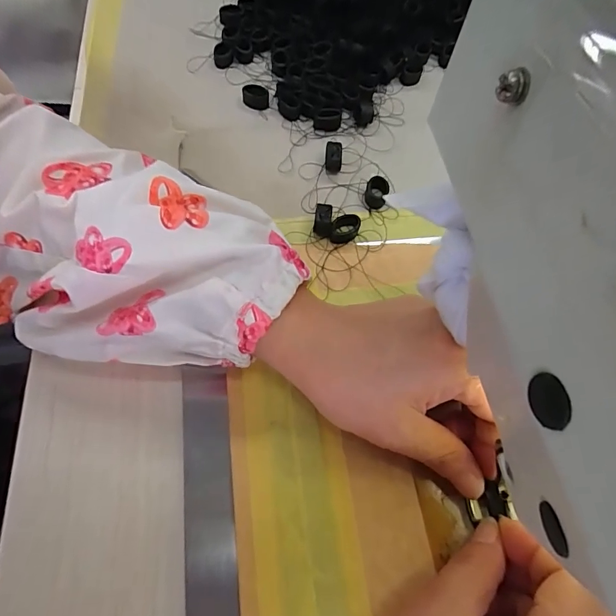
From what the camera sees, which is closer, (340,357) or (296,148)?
(340,357)

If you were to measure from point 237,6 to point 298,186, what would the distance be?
199 millimetres

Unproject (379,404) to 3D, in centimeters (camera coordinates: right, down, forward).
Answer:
(3.0, 4.0, 17.6)

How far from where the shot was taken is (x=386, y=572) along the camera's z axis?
18.3cm

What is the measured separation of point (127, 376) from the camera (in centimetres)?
21.9

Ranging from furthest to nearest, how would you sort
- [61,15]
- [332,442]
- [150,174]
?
1. [61,15]
2. [332,442]
3. [150,174]

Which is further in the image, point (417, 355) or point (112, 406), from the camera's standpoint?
point (112, 406)

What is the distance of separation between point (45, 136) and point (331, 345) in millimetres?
165

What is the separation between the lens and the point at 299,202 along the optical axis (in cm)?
27.6

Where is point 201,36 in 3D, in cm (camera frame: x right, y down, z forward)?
(-8.6, -22.0, 34.2)

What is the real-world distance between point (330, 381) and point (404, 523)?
0.078 metres

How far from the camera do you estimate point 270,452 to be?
0.200 meters

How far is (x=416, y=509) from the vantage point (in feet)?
0.643

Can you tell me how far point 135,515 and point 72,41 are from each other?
548mm

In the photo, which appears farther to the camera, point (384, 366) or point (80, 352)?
point (80, 352)

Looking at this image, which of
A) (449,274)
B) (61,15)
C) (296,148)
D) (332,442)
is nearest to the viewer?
(449,274)

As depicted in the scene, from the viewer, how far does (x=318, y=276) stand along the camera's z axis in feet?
0.817

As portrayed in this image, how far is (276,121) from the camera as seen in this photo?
309 mm

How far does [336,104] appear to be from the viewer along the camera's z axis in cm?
31.9

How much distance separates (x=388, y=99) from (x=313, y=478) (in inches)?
10.95

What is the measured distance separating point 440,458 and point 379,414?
0.037m

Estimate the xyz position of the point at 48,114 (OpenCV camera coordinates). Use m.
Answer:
(-0.124, -0.093, 0.202)

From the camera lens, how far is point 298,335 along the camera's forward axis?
179 mm
